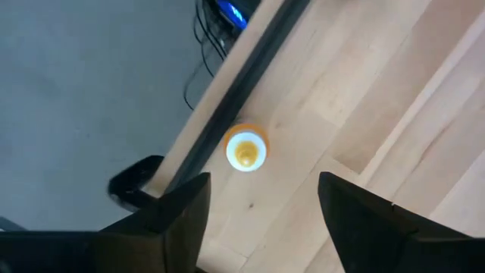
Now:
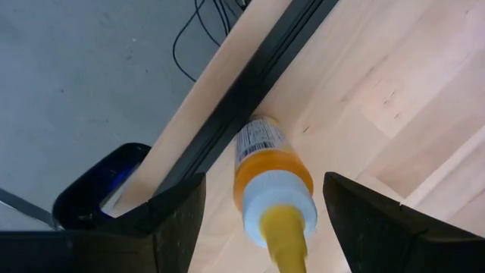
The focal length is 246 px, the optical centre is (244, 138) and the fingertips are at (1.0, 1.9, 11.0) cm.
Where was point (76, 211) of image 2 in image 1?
[125, 188]
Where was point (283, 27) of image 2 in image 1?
[253, 58]
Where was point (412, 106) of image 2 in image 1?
[350, 104]
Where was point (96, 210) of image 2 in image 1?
[136, 189]
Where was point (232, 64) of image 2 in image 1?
[223, 83]
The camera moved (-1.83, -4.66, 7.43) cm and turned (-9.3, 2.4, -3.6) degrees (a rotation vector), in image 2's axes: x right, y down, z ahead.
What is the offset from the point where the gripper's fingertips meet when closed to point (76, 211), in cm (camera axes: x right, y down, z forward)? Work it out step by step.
In image 1: (125, 188)
Lens distortion: small
Without the rotation = (125, 188) rotated by (9.3, -2.4, 3.6) degrees = (113, 140)
Parallax in y = 140 - 211 = -71 px
Pixels from centre = 140 - 138 = 2 px
Depth = (focal length * move down - pixels from centre * move ahead) / parallax = (246 * (-4.66) - 2 * 7.43) / (-71) = (-1146.36 - 14.86) / (-71) = -1161.22 / (-71) = 16.4 cm
Right of the camera: about -11.4 cm
Down from the camera: about 4.9 cm
Offset = (right, down, depth) - fingertips = (-11.4, 4.9, 16.4) - (1.0, 1.9, 11.0) = (-12.4, 3.0, 5.4) cm
Between the fingers? no
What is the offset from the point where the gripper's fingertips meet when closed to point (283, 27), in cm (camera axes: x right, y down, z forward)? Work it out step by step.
In image 1: (253, 58)
Lens distortion: small
Without the rotation = (253, 58) rotated by (9.3, -2.4, 3.6) degrees = (250, 12)
Parallax in x = 250 - 283 = -33 px
Pixels from centre = 250 - 244 = 6 px
Depth = (focal length * move right - pixels from centre * move ahead) / parallax = (246 * (-1.83) - 6 * 7.43) / (-33) = (-450.18 - 44.58) / (-33) = -494.76 / (-33) = 15.0 cm
Right of the camera = (x - centre x) * depth / focal length = (283 - 244) * 15.0 / 246 = 2.4 cm
Down from the camera = (y - centre y) * depth / focal length = (27 - 138) * 15.0 / 246 = -6.8 cm
Offset = (right, down, depth) - fingertips = (2.4, -6.8, 15.0) - (1.0, 1.9, 11.0) = (1.4, -8.7, 4.0) cm
Between the fingers? no
